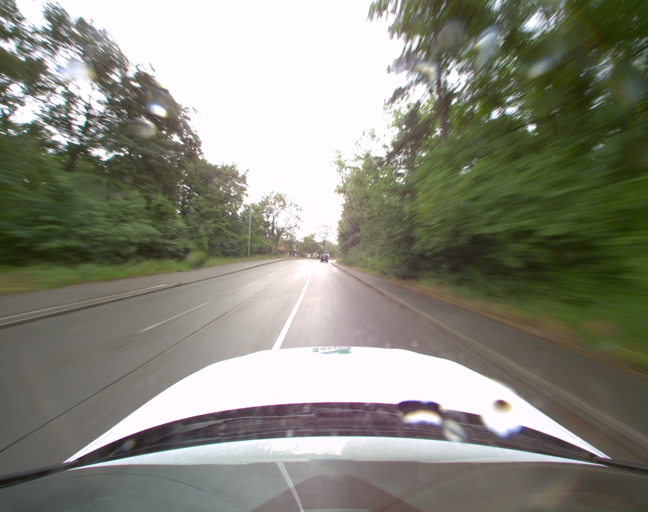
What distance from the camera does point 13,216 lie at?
11.0m

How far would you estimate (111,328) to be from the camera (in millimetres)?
5076

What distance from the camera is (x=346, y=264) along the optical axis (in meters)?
35.0

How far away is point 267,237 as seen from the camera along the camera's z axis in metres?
54.9

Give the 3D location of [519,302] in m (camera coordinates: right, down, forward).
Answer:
(4.37, 1.08, 5.56)

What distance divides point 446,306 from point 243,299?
6252 mm

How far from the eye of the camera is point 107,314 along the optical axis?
6187mm

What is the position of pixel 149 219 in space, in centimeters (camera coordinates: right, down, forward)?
(-1453, -280, 1963)

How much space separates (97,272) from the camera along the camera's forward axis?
35.0ft

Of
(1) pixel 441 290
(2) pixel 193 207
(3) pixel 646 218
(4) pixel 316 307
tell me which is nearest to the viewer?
(3) pixel 646 218

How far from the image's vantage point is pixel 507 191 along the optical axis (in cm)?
549

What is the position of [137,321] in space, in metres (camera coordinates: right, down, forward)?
(-4.36, 1.51, 5.52)

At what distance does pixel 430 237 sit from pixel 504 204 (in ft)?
7.49

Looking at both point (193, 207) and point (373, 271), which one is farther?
point (193, 207)

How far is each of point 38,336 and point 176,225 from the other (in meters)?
15.4

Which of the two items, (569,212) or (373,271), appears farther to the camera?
(373,271)

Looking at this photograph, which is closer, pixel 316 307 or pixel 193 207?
pixel 316 307

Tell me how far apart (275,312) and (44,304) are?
6373mm

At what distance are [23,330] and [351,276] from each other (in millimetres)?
14869

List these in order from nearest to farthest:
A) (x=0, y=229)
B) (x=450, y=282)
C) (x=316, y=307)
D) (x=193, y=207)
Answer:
(x=316, y=307)
(x=450, y=282)
(x=0, y=229)
(x=193, y=207)

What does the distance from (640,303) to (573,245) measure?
1.85 m

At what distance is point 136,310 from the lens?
6560mm

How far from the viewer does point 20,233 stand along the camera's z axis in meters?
10.00
